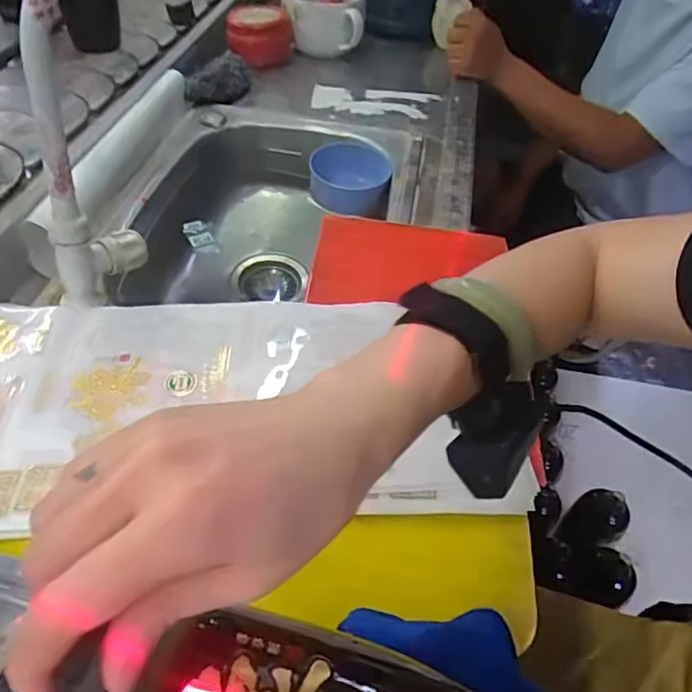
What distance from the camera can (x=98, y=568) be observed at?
0.17 meters

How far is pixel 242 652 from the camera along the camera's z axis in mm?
228

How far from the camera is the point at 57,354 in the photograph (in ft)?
1.56

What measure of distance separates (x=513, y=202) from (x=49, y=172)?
3.820 ft

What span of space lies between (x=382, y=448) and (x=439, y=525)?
192mm

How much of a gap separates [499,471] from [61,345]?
0.39 meters

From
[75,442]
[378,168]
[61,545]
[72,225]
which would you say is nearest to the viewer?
[61,545]

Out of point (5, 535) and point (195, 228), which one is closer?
point (5, 535)

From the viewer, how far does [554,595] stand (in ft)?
1.58

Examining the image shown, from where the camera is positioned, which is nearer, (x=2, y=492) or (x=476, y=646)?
(x=476, y=646)

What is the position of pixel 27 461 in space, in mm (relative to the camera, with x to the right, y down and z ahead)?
(-237, 86, 411)

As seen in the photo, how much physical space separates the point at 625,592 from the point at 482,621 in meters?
0.62

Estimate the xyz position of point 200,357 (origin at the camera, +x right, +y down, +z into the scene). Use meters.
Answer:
(-0.128, 0.010, 0.484)

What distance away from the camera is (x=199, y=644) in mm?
223

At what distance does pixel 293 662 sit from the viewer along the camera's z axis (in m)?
0.23

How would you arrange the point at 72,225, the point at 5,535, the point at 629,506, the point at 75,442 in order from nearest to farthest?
the point at 5,535
the point at 75,442
the point at 72,225
the point at 629,506

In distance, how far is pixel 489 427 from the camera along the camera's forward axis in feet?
0.91

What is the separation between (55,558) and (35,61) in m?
0.38

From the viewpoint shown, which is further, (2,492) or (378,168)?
(378,168)

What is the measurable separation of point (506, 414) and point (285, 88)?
74.9cm

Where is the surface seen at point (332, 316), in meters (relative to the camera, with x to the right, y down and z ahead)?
(-0.013, -0.028, 0.521)

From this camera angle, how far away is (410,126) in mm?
816

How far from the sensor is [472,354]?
10.60 inches
